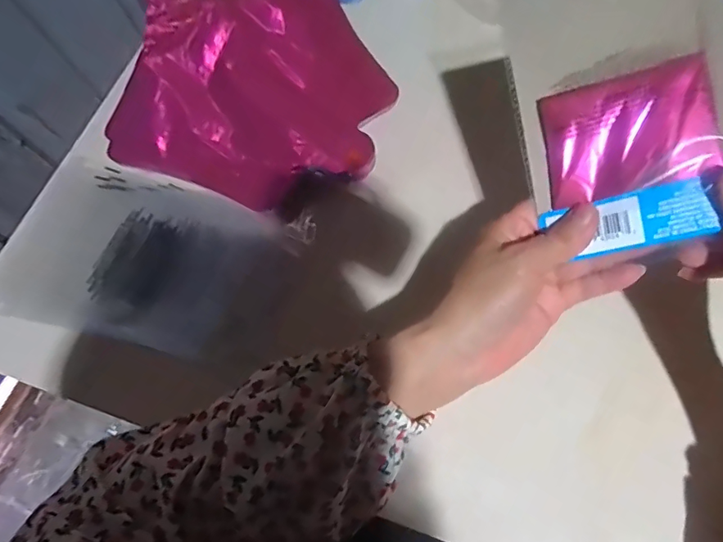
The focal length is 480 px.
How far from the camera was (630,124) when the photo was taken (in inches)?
9.66

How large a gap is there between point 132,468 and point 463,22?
1.442 ft

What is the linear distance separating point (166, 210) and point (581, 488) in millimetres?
373

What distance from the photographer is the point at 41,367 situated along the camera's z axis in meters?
0.367

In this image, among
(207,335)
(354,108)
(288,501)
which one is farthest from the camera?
(354,108)

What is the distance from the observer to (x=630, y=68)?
24.7 centimetres

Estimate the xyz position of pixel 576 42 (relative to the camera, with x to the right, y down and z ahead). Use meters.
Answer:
(0.121, -0.126, 0.265)

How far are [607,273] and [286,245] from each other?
0.801 feet

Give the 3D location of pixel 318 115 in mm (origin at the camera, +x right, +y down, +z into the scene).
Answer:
(-31, -126, 416)

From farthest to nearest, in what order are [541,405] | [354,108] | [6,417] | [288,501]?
1. [6,417]
2. [354,108]
3. [541,405]
4. [288,501]

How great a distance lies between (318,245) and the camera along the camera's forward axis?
0.406 m

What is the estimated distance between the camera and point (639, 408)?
290mm

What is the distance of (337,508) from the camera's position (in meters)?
0.266

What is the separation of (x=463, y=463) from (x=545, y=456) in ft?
0.180

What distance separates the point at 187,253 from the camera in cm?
39.7

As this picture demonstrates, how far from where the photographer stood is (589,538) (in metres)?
0.272

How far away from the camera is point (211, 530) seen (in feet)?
0.865

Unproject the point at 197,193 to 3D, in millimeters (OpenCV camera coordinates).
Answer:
(-129, -60, 416)

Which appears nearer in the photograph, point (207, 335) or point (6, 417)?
point (207, 335)

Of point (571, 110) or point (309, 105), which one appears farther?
point (309, 105)

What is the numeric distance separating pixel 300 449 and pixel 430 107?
1.002 feet

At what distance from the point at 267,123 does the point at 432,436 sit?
282mm

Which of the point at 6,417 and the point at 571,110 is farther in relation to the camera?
the point at 6,417
